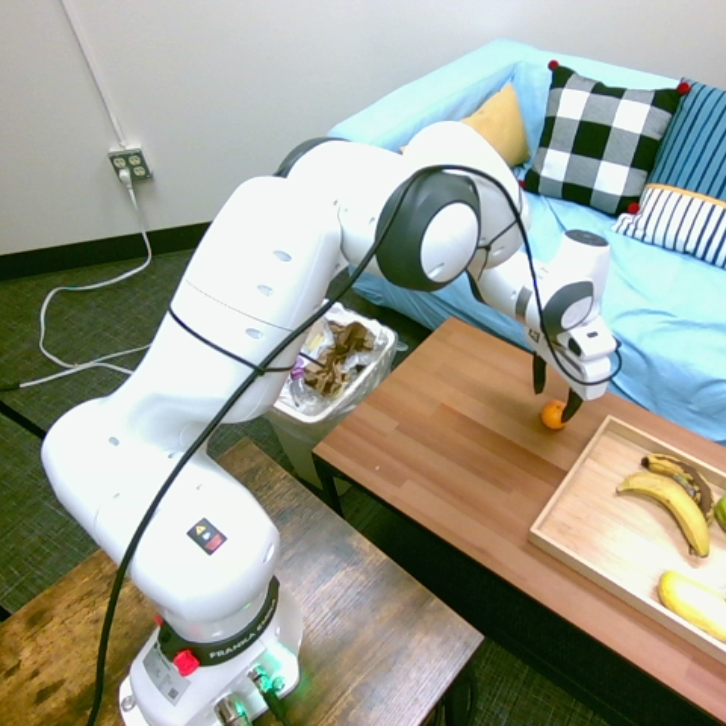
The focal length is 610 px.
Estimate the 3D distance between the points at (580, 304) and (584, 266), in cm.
5.8
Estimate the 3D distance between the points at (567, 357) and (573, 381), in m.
0.04
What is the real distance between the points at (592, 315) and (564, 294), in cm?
12.5
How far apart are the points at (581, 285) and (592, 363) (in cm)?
14.7
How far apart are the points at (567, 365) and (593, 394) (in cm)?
6.6
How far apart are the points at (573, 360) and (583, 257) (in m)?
0.19
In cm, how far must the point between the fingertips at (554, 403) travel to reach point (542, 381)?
4.6
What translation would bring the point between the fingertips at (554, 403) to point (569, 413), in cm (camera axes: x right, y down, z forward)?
1.8, 1.6, -4.8
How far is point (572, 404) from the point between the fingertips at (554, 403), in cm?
7.2
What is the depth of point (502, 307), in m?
0.92
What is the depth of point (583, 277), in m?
0.89
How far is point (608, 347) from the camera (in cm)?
96.2
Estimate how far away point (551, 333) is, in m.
0.89
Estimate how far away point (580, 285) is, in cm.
87.9
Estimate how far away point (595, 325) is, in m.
0.98
